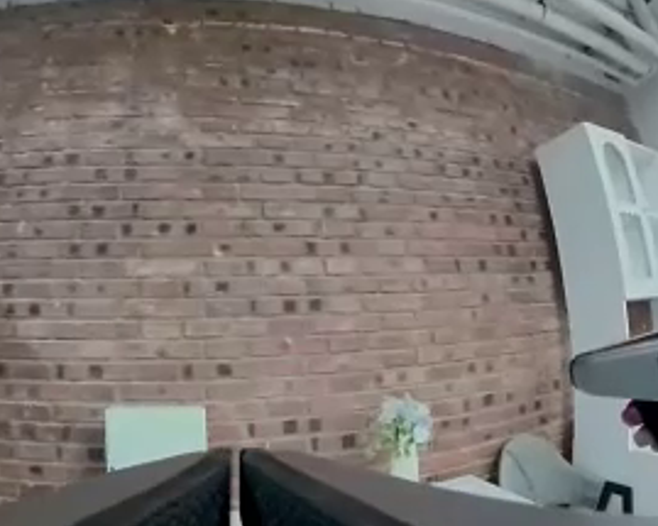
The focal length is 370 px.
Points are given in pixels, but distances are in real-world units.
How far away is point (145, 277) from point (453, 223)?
41.22 inches

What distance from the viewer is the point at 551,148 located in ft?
4.764

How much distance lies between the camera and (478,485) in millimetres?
1045

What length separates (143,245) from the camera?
3.086 ft

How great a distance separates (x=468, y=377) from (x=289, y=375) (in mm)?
624

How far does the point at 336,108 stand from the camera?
127.2cm

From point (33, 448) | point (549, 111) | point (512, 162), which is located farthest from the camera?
point (549, 111)

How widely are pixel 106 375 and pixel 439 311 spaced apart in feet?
3.412

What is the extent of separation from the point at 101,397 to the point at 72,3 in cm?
142.2

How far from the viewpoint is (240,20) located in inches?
48.31

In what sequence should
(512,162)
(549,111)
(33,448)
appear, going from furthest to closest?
(549,111), (512,162), (33,448)

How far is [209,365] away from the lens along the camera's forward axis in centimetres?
94.4

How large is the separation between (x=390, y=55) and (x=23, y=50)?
55.01 inches

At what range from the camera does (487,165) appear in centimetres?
147.7

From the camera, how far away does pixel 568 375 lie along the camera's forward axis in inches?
56.16

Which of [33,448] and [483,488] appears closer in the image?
[33,448]

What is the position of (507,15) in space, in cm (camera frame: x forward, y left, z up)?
(154.2, -87.5, 112.0)

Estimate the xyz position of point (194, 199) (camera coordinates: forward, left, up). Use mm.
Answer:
(1022, 386, 191)

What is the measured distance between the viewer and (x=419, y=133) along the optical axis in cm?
138.1

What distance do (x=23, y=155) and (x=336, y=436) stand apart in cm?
128.3

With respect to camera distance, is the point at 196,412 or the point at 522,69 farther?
the point at 522,69

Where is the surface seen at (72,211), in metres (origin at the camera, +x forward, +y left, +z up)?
(0.881, 0.721, 0.157)

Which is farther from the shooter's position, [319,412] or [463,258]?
[463,258]
